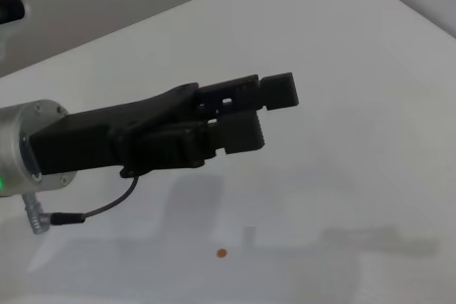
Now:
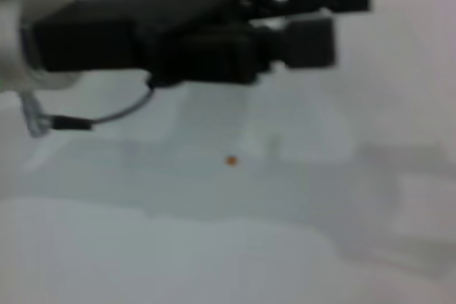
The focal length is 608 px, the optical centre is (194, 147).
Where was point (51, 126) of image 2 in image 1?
[50, 222]
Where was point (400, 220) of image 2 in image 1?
[363, 294]
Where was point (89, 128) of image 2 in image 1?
[82, 221]
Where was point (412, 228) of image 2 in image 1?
[374, 299]
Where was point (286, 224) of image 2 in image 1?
out of view
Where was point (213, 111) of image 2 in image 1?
[197, 206]
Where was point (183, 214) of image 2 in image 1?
[172, 301]
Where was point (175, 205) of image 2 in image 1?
[164, 293]
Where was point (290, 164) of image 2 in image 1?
[266, 249]
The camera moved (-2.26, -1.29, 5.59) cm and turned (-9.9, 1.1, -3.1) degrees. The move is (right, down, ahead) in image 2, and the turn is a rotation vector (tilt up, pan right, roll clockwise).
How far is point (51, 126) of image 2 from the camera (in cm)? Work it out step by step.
Match in image 1: (50, 222)
Lens distortion: small
With the camera's turn undone = (50, 222) rotated by (9.9, -1.1, 3.1) degrees = (37, 108)
Parallax in y = 108 - 126 = -18 px
Pixels from centre = 108 - 147 = -39 px
Depth = (focal length × move down - pixels from centre × move ahead) / parallax = (608 × (-1.29) - (-39) × 5.59) / (-18) = (-784.32 - (-218.01)) / (-18) = -566.31 / (-18) = 31.5 cm
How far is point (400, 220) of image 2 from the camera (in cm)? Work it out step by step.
Match in image 1: (363, 294)
Lens distortion: small
With the camera's turn undone = (363, 294) rotated by (9.9, -1.1, 3.1) degrees = (341, 194)
Parallax in x = 341 - 400 = -59 px
Pixels from centre = 341 - 194 = 147 px
Depth = (focal length × move right - pixels from centre × move ahead) / parallax = (608 × (-2.26) - 147 × 5.59) / (-59) = (-1374.08 - 821.73) / (-59) = -2195.81 / (-59) = 37.2 cm
